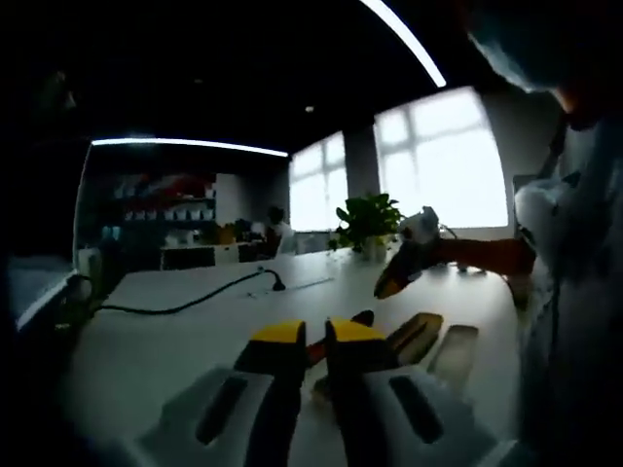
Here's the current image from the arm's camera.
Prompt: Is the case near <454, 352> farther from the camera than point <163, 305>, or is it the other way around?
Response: point <163, 305>

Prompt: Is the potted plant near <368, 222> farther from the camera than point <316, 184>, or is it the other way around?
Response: point <316, 184>

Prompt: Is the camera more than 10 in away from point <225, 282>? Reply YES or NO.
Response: YES.

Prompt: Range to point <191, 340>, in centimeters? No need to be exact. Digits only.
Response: 25

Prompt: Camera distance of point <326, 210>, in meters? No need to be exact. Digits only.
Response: 3.71

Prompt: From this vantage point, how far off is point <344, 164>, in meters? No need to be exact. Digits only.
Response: 3.32

